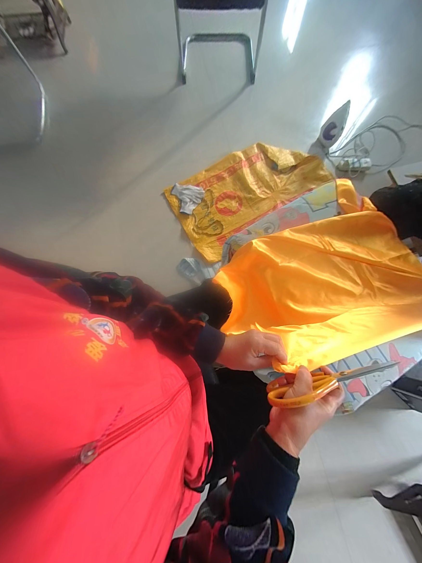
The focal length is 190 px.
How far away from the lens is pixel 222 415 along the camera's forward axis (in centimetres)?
46.2

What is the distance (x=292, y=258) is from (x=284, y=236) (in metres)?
0.073

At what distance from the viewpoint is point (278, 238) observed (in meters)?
0.606

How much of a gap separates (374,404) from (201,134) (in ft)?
5.991

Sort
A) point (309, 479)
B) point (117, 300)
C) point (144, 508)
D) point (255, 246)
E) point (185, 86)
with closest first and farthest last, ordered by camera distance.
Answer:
point (144, 508) < point (117, 300) < point (255, 246) < point (309, 479) < point (185, 86)

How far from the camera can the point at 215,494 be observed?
10.08 inches

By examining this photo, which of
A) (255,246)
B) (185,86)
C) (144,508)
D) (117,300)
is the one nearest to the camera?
(144,508)

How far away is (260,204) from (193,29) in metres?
1.290

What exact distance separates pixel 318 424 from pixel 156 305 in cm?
29.9

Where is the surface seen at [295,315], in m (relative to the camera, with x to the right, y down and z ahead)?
(0.257, 0.103, 0.578)

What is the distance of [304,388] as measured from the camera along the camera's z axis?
279mm

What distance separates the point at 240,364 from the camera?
32.8 cm

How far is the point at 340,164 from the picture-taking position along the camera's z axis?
1.174 metres

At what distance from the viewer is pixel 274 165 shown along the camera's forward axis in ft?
3.934

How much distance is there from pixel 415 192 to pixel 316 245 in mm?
364

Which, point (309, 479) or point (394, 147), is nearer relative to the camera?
point (309, 479)

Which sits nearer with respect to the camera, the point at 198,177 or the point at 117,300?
the point at 117,300

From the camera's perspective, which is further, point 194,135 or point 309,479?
point 194,135

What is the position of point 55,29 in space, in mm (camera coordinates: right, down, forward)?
(-1274, -2071, 1555)

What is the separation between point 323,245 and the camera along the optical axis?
1.991 feet

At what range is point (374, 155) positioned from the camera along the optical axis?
46.76 inches

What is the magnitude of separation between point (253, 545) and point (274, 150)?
153.4 centimetres

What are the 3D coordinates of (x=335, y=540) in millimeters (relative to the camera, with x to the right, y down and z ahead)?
(502, 1041, 760)
